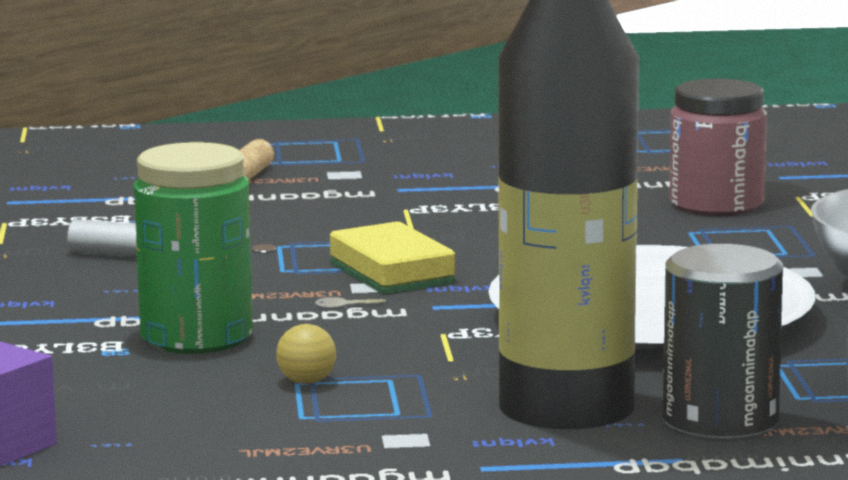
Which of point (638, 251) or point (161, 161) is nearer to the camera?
point (161, 161)

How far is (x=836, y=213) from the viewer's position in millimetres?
2044

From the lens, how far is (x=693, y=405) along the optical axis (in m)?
1.710

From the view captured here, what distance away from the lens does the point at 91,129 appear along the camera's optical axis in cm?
250.8

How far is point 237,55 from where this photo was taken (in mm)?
5828

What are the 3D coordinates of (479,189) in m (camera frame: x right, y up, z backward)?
(0.047, 0.042, -2.295)

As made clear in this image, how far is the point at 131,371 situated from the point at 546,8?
0.397 meters

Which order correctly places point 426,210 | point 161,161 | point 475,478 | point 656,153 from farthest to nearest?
1. point 656,153
2. point 426,210
3. point 161,161
4. point 475,478

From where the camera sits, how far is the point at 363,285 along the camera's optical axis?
2.038 m

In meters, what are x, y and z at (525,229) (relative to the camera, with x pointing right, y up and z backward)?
(0.064, 0.007, -1.711)

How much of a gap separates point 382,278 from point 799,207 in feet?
1.337

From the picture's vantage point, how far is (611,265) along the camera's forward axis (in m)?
1.716

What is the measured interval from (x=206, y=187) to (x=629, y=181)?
311 millimetres

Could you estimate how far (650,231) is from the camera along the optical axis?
2169 mm

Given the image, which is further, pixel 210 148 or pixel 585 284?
pixel 210 148

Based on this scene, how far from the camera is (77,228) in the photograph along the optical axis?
211.1 centimetres

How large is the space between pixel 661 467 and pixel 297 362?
271 millimetres
